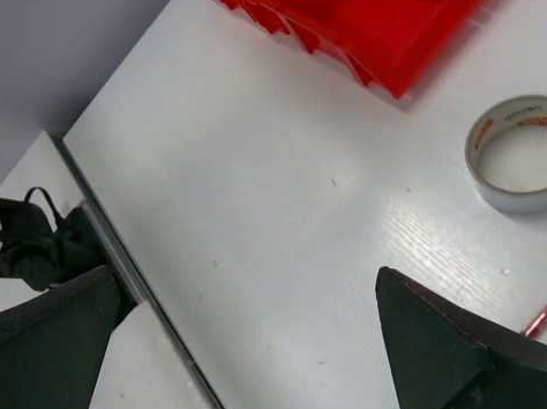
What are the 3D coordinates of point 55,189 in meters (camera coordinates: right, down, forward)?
(-0.336, -0.023, 0.689)

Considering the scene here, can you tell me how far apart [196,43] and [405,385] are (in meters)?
0.61

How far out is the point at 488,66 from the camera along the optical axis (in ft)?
1.39

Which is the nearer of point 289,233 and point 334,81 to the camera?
point 289,233

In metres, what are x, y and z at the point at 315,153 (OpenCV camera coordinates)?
(0.045, -0.054, 0.488)

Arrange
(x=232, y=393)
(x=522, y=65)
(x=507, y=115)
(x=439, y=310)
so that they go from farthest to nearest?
(x=232, y=393) → (x=522, y=65) → (x=507, y=115) → (x=439, y=310)

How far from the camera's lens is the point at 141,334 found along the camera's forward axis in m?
0.52

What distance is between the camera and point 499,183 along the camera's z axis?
38.8 cm

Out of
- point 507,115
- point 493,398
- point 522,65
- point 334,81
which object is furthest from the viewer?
point 334,81

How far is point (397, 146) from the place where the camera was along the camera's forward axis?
0.44 metres

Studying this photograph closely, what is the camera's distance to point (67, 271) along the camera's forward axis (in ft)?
1.76

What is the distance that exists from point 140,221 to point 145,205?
0.02m

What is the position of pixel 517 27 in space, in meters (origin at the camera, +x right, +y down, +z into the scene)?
(0.224, -0.163, 0.423)

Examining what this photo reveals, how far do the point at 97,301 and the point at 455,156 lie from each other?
14.32 inches

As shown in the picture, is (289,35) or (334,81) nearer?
(334,81)

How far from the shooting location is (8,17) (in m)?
0.63

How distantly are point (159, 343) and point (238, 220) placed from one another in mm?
166

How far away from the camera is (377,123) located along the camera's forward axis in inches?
18.21

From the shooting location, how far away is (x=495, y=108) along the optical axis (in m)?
0.37

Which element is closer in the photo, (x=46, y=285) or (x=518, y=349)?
(x=518, y=349)

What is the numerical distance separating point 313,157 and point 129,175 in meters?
0.28

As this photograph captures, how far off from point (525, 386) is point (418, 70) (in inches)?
16.30

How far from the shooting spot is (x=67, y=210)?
0.66 m
